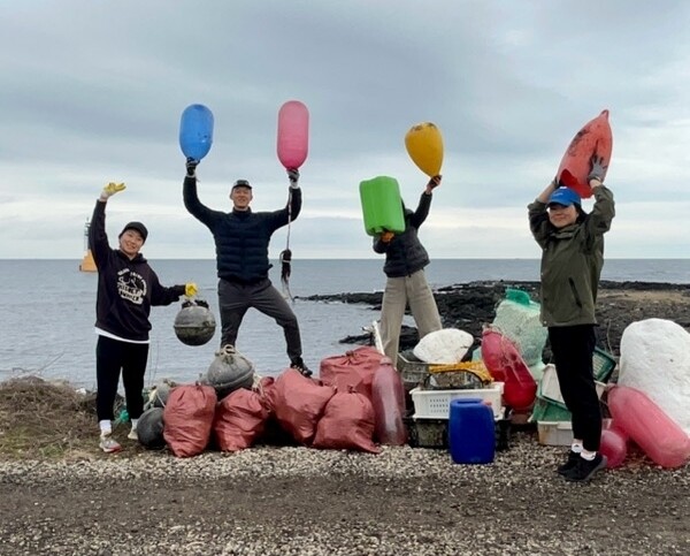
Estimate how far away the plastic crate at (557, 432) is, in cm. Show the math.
Edge pixels: (537, 433), (573, 433)
Physical span ≈ 31.1 cm
Span in the image = 573 − 537 = 36 px
Focal length ≈ 770 px
Distance = focal length × physical span ÷ span in the image = 770 × 31.1 ÷ 36 = 665.2 cm
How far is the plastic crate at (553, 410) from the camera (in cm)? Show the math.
Edge pixels: (532, 414), (570, 414)
Physical span ≈ 34.6 cm
Span in the image = 570 − 532 = 38 px
Distance = focal length × physical span ÷ span in the image = 770 × 34.6 ÷ 38 = 701.1 cm
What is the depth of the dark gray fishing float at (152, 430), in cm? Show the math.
Edge pixels: (152, 407), (152, 449)
Physical span ≈ 38.1 cm
Span in the image = 449 − 407 = 42 px
Distance = focal length × physical span ÷ span in the image = 770 × 38.1 ÷ 42 = 698.5 cm
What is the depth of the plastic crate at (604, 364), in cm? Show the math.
Edge pixels: (604, 349), (605, 383)
Physical span ≈ 30.2 cm
Span in the image = √((605 − 604)² + (383 − 349)²) = 34 px
Distance = focal length × physical span ÷ span in the image = 770 × 30.2 ÷ 34 = 683.9 cm
